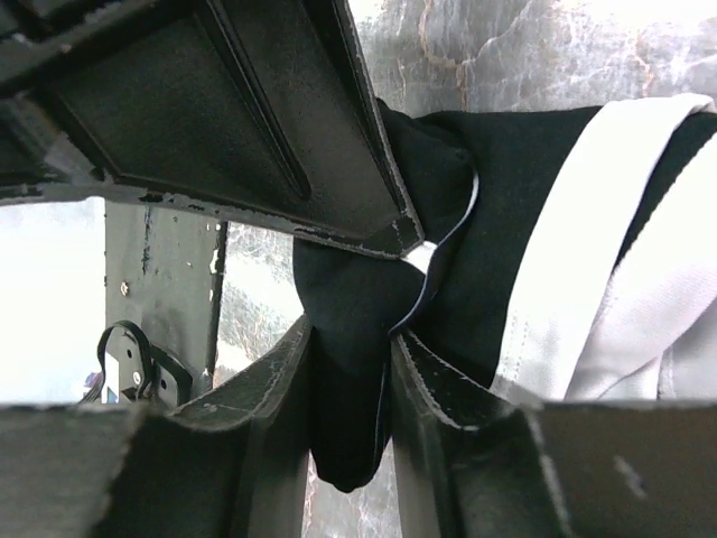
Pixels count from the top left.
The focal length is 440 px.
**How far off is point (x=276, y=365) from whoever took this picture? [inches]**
4.0

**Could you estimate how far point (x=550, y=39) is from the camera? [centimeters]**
11.5

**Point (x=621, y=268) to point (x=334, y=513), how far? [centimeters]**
16.5

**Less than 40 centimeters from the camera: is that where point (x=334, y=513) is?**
Yes.

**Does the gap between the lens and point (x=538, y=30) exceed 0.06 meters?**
Yes.

